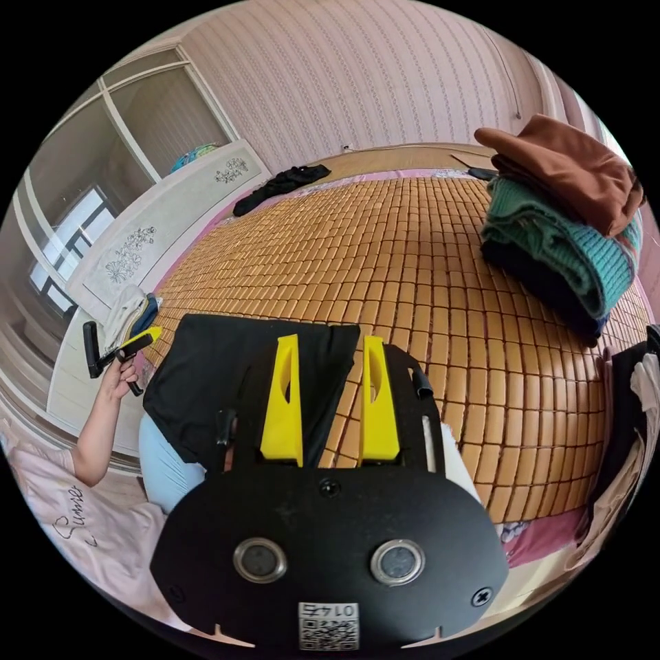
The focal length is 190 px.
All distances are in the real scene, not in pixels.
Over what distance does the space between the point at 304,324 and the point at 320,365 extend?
0.264 ft

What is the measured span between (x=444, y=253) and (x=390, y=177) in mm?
588

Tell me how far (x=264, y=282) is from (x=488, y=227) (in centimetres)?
52.1

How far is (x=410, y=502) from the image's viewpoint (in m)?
0.038

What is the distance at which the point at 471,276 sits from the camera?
0.920 ft

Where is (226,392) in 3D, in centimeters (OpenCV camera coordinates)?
(-17.9, 9.9, 30.8)

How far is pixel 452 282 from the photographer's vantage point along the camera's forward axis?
288 mm

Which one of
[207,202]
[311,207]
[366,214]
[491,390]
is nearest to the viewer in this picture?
[491,390]

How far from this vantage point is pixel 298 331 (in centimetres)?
31.1

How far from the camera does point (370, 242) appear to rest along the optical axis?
1.383 ft

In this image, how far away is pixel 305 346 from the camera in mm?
290

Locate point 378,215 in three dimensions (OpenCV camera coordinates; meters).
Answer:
(0.143, -0.340, 0.477)

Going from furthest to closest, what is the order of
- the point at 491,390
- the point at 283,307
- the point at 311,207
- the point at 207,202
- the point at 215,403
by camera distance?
1. the point at 207,202
2. the point at 311,207
3. the point at 283,307
4. the point at 215,403
5. the point at 491,390

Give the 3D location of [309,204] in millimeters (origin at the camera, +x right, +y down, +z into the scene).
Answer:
(-76, -545, 698)

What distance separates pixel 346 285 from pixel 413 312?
0.141m

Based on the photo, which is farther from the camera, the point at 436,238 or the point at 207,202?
the point at 207,202

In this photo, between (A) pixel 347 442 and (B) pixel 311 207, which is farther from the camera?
(B) pixel 311 207

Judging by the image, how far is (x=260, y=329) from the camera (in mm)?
347

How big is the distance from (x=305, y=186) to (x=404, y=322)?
1084 millimetres

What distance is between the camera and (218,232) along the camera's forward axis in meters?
1.022

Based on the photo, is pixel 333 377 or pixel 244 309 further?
pixel 244 309

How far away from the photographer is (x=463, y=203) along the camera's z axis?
402mm

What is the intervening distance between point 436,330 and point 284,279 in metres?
0.361
